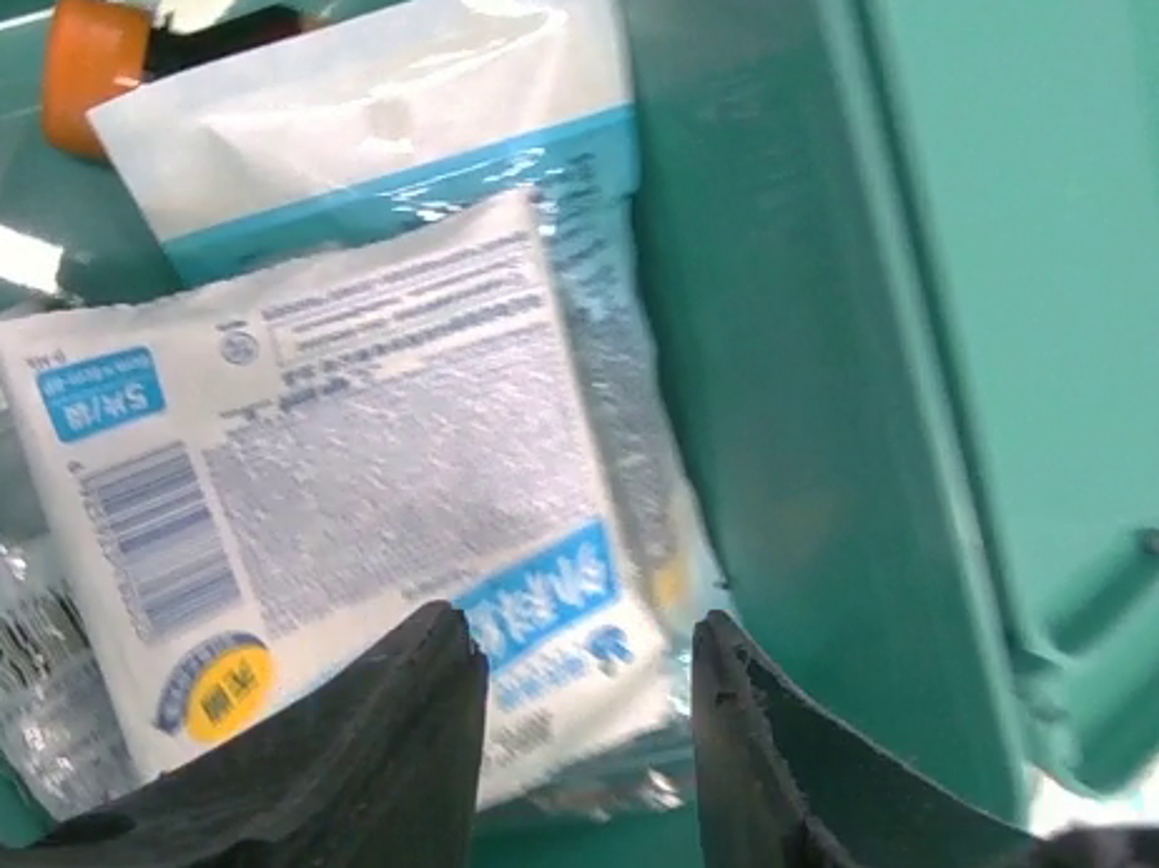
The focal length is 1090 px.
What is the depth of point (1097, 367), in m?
0.253
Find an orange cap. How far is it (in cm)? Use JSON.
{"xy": [96, 31], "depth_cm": 19.1}
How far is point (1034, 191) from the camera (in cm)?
23.6
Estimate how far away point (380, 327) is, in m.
0.176
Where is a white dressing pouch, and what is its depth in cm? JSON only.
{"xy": [309, 427], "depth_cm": 17.2}
